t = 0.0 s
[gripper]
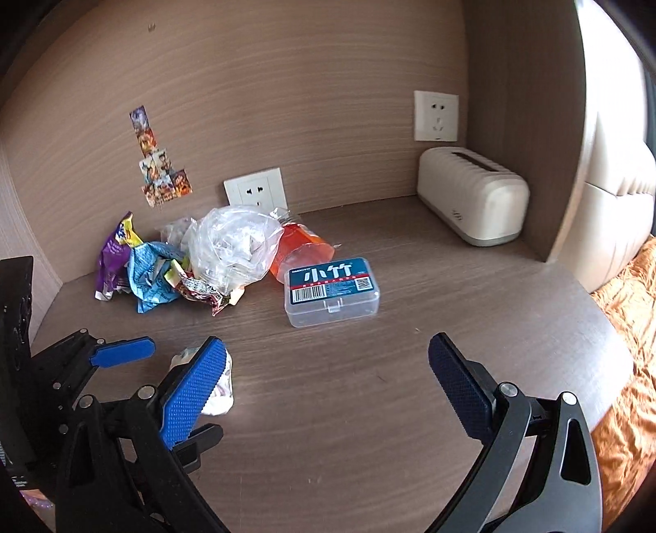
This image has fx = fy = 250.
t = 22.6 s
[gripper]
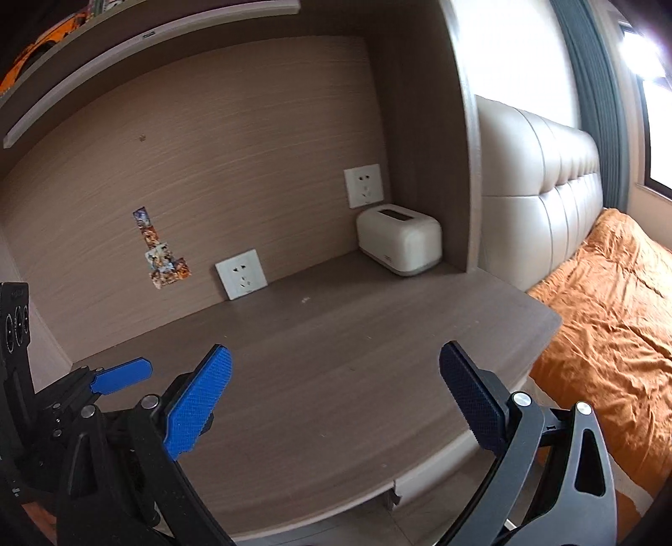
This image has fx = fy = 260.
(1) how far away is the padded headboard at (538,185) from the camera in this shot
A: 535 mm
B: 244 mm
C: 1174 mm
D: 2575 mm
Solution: A
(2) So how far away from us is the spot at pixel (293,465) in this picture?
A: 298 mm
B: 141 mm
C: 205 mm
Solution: C
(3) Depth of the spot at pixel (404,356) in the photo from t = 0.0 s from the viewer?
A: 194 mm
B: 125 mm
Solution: A
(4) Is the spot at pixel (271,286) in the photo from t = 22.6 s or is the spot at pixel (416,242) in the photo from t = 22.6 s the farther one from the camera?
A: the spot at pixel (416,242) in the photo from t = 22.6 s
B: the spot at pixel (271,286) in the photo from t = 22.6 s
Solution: B
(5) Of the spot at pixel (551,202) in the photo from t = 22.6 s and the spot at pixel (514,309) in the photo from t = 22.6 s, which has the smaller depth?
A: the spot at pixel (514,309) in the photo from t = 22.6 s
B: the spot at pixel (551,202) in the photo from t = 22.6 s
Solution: A
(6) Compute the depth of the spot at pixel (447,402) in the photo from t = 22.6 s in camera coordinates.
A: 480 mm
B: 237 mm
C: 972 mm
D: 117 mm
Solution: B
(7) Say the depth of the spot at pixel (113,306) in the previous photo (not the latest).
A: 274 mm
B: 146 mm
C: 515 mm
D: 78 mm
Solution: A
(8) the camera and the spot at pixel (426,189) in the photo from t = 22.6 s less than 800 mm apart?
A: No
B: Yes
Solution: B
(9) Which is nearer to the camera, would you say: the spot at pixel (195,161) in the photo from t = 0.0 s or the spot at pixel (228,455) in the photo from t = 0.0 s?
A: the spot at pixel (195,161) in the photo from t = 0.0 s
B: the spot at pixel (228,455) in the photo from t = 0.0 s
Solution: B
